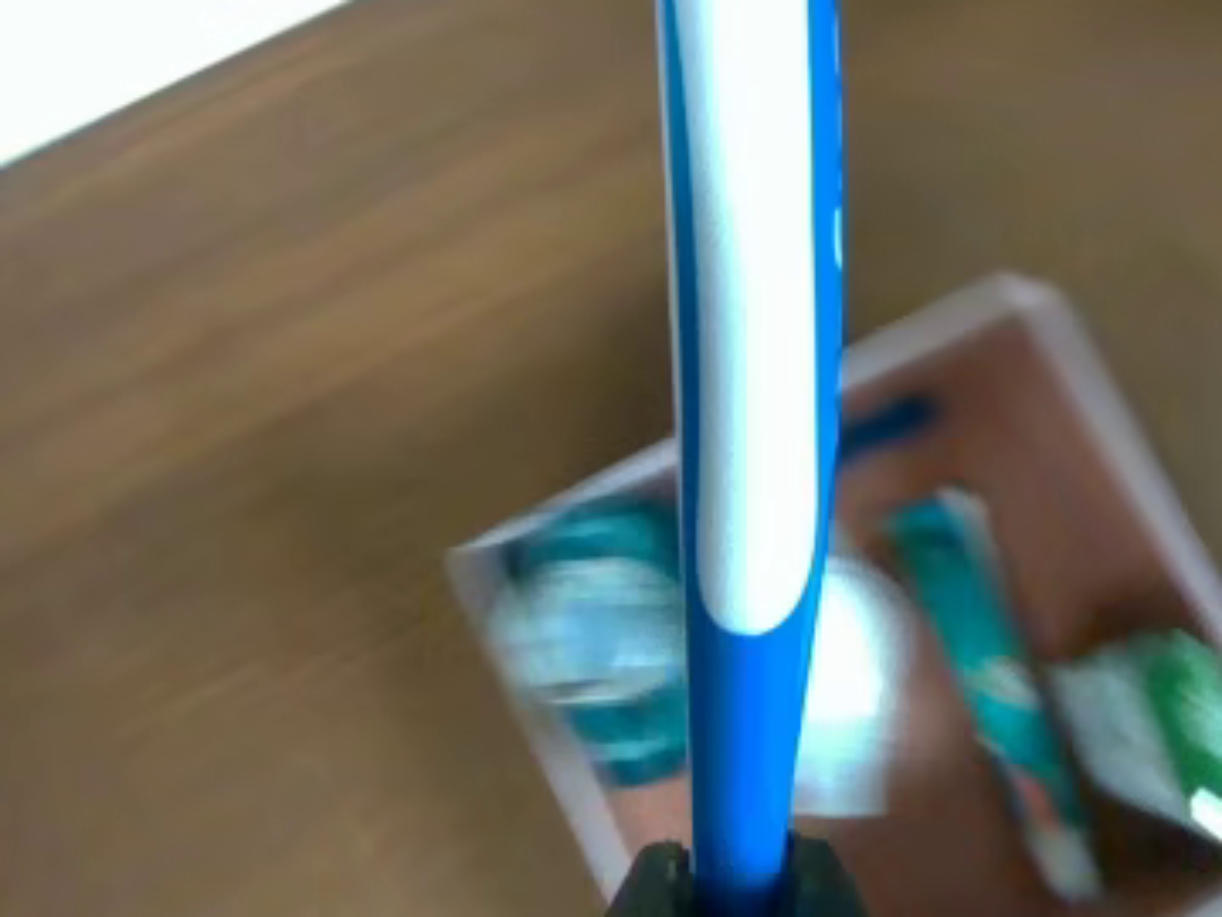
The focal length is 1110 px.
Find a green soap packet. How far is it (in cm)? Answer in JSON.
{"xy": [1165, 745], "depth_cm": 32.2}
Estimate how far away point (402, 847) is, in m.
0.400
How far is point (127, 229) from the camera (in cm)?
44.0
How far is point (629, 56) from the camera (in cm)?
45.0
